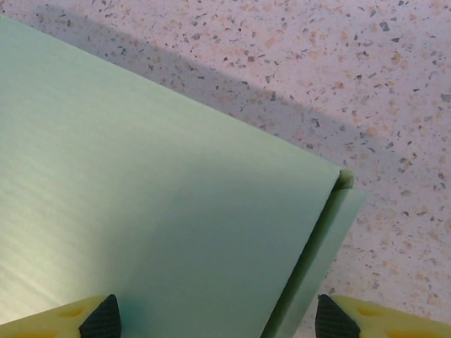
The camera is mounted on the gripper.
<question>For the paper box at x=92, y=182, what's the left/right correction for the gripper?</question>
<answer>4.3 cm left</answer>
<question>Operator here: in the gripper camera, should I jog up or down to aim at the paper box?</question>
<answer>up</answer>
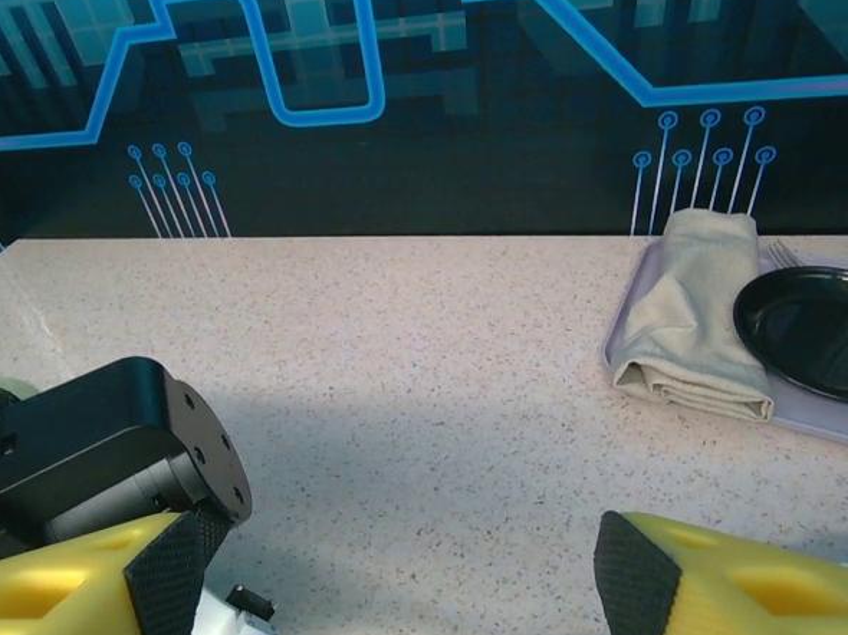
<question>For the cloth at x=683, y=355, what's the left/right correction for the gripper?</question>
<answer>22.5 cm right</answer>
